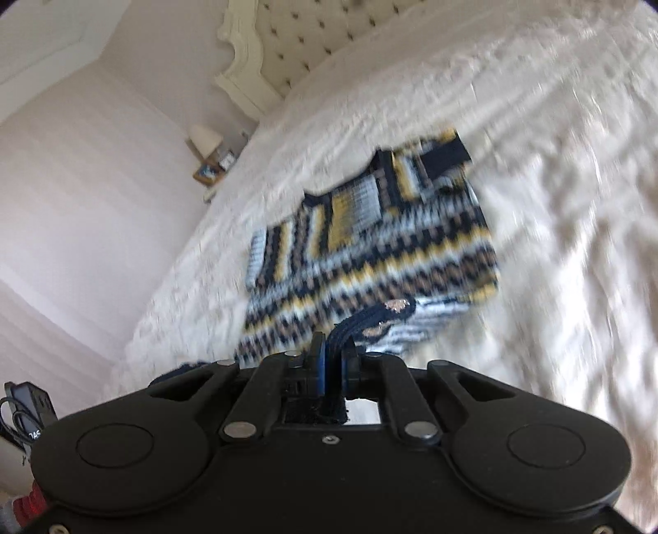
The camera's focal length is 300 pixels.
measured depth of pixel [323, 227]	48.2 centimetres
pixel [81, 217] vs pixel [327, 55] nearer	pixel [81, 217]
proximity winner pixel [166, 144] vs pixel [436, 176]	pixel [436, 176]
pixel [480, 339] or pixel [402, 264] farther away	pixel [402, 264]
